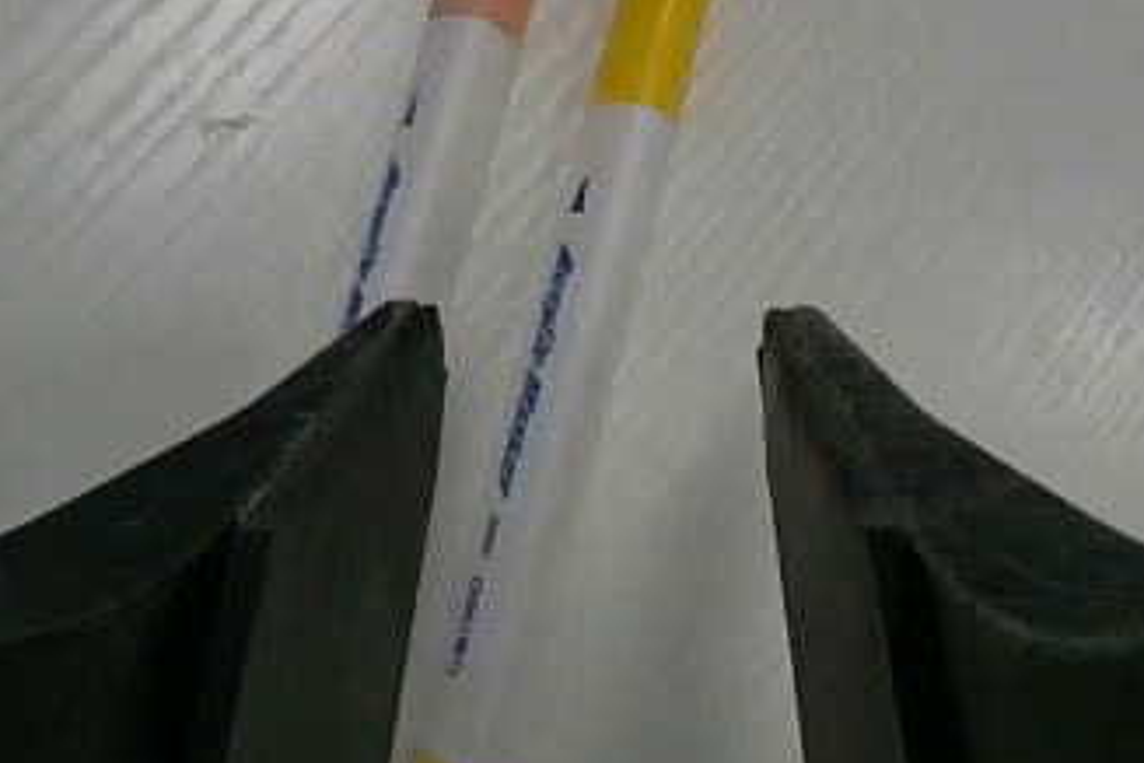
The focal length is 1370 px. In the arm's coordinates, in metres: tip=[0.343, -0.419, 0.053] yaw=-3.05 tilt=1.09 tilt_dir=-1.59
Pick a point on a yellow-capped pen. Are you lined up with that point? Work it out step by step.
Yellow-capped pen: pixel (582, 285)
Going straight down, the gripper lands at: (562, 347)
Error right in the picture ~ 0.003 m
Error up in the picture ~ 0.008 m
Picture right, in the arm's axes = (cos(yaw), sin(yaw)) = (cos(-3.05), sin(-3.05)) = (-0.996, -0.091)
Picture up, in the arm's axes = (-sin(yaw), cos(yaw)) = (0.091, -0.996)
Move = error right * picture right + error up * picture up = 0.003 * (-0.996, -0.091) + 0.008 * (0.091, -0.996) = (-0.002, -0.008) m
Goal = tip + move = (0.343, -0.419) + (-0.002, -0.008) = (0.341, -0.427) m
Distance to move = sqrt((-0.002)**2 + (-0.008)**2) = 0.008 m
Lined up (within 0.02 m)? 0.008 < 0.02, so yes
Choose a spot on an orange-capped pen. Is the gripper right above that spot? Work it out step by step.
Orange-capped pen: pixel (463, 57)
Going straight down, the gripper lands at: (562, 347)
Error right in the picture ~ -0.014 m
Error up in the picture ~ 0.037 m
Picture right, in the arm's axes = (cos(yaw), sin(yaw)) = (cos(-3.05), sin(-3.05)) = (-0.996, -0.091)
Picture up, in the arm's axes = (-sin(yaw), cos(yaw)) = (0.091, -0.996)
Move = error right * picture right + error up * picture up = -0.014 * (-0.996, -0.091) + 0.037 * (0.091, -0.996) = (0.017, -0.036) m
Goal = tip + move = (0.343, -0.419) + (0.017, -0.036) = (0.360, -0.455) m
Distance to move = sqrt(0.017**2 + (-0.036)**2) = 0.040 m
Lined up (within 0.02 m)? 0.040 >= 0.02, so no
